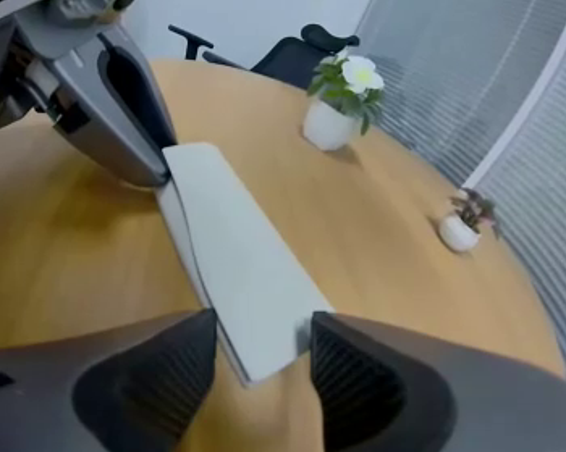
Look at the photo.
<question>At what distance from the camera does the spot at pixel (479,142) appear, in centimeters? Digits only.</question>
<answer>63.4</answer>
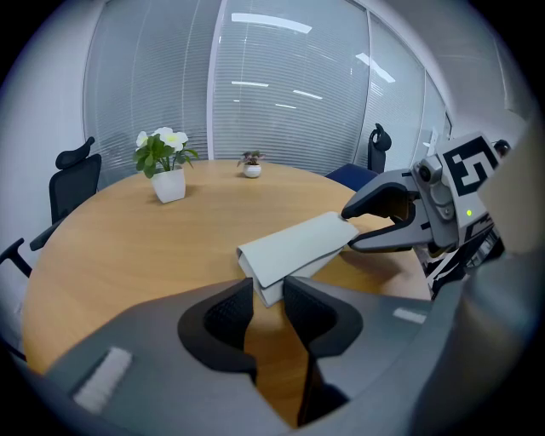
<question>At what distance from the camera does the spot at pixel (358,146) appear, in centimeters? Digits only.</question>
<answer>85.7</answer>
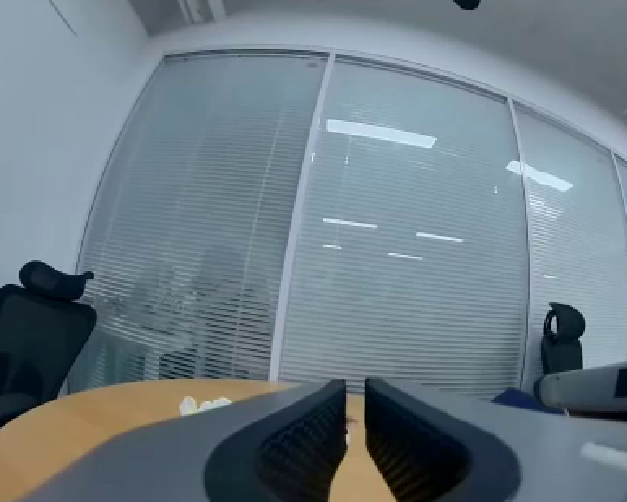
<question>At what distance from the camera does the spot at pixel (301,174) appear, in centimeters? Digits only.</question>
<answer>102.4</answer>
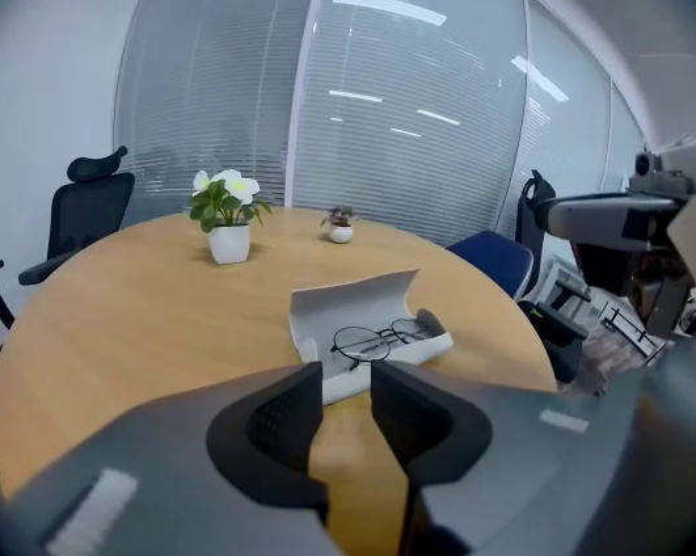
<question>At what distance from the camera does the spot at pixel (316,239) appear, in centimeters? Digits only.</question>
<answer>48.6</answer>
